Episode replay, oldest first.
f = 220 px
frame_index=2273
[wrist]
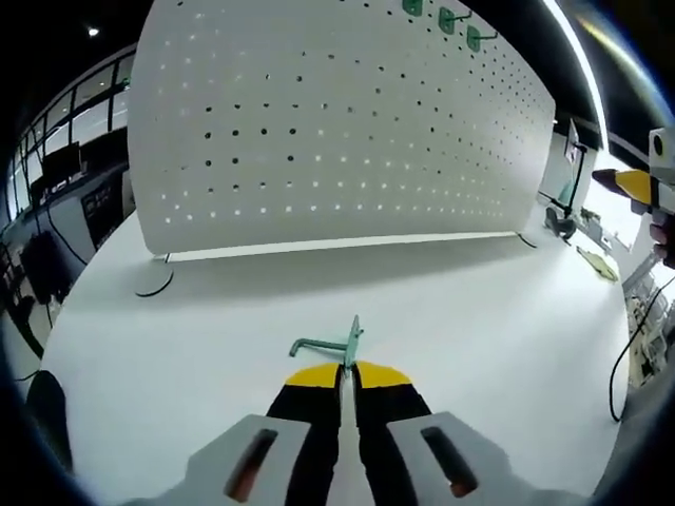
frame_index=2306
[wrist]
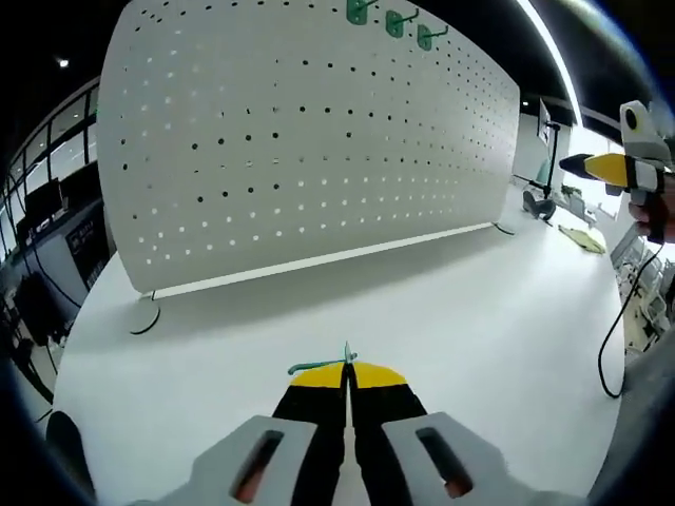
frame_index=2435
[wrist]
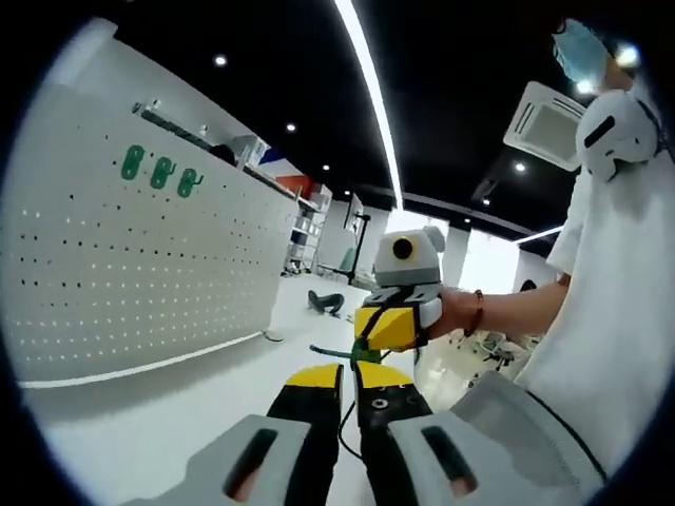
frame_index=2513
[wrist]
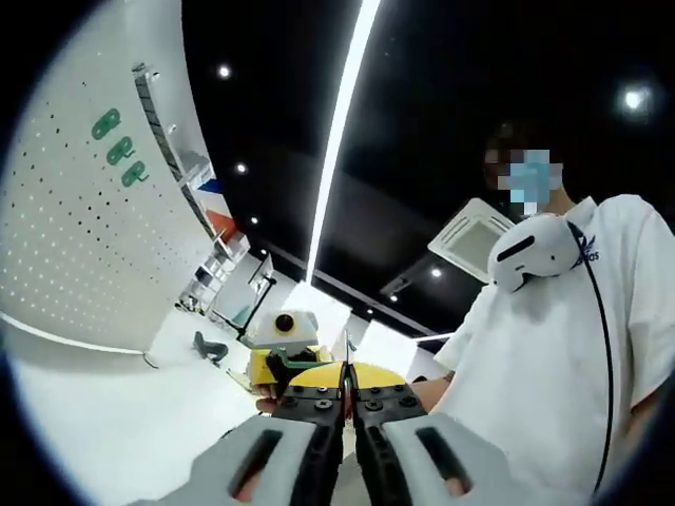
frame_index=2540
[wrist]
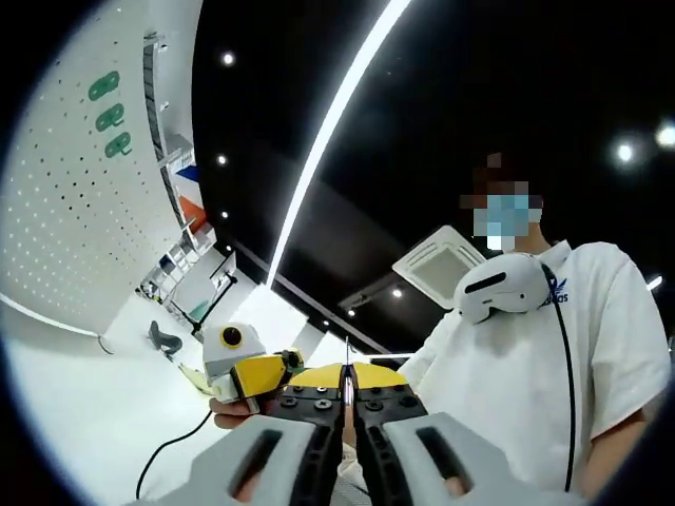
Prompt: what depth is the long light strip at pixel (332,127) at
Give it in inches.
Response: 63.1 in or so.

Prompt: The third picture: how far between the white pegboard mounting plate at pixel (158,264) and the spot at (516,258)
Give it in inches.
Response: 256.7 in

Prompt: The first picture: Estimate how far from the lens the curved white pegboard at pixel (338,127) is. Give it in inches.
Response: About 7.2 in.

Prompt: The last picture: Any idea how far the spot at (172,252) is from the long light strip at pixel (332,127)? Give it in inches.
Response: I'd say 135.0 in.

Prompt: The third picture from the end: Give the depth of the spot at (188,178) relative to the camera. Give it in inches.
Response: Depth: 10.3 in.

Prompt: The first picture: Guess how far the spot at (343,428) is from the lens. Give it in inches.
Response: I'd say 3.9 in.

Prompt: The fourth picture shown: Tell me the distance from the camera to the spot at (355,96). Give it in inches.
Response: The camera is 70.0 in from the spot at (355,96).

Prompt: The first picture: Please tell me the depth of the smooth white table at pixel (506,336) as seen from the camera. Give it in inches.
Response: I'd say 6.4 in.

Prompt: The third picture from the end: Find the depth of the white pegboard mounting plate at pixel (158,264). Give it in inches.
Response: It's roughly 9.8 in from the lens.

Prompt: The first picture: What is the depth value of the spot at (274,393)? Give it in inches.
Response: The spot at (274,393) sits about 4.4 in away.

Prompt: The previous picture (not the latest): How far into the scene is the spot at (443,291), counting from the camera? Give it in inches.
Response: Looks like 150.4 in.

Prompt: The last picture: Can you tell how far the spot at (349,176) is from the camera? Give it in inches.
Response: I'd estimate 97.9 in.

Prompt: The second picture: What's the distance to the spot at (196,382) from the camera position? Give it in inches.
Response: 4.9 in or so.

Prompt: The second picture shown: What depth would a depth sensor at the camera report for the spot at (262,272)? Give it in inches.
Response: The camera is 9.9 in from the spot at (262,272).

